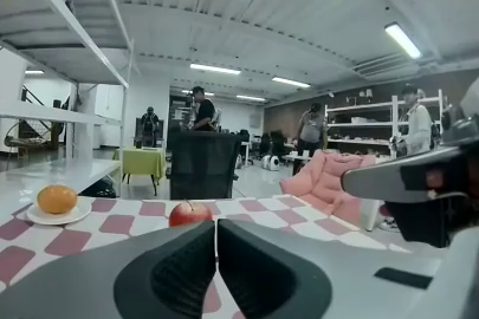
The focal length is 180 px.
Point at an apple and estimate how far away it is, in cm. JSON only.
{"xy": [191, 214], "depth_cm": 28.7}
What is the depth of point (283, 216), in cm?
41.6
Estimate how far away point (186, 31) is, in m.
3.008
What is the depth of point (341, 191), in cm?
134.0
